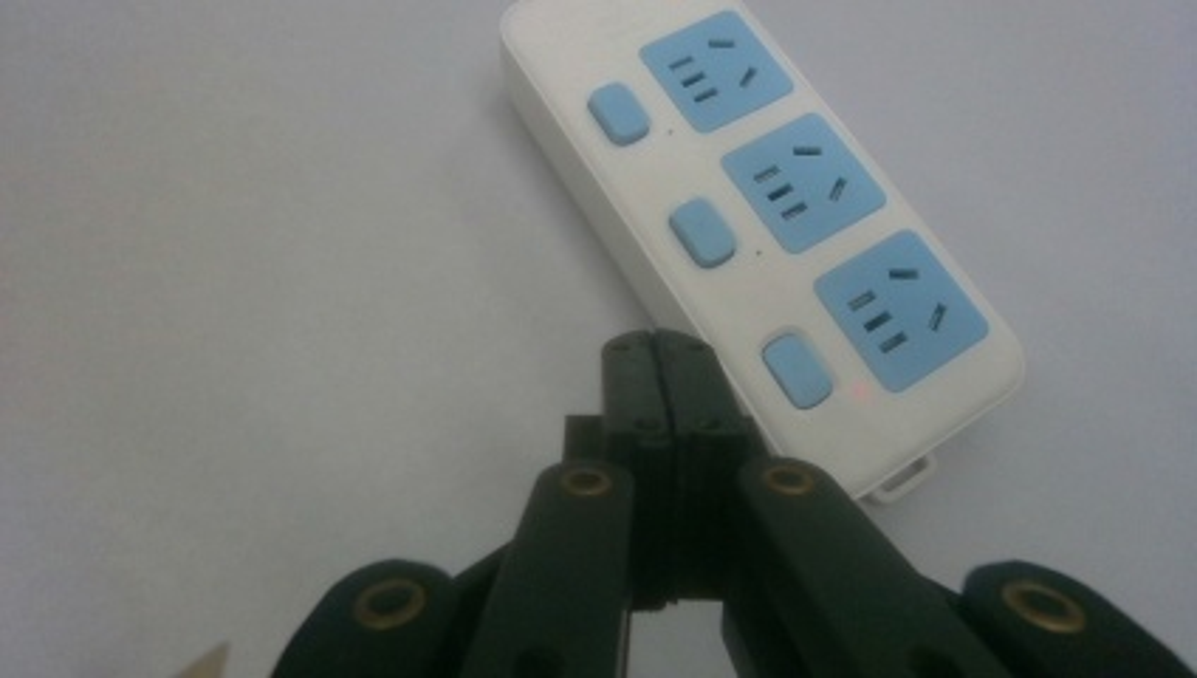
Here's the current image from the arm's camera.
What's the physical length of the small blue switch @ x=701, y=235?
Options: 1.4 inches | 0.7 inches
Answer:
0.7 inches
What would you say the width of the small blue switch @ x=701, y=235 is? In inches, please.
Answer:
0.5 inches
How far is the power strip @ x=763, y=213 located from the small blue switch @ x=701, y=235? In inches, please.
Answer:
0.7 inches
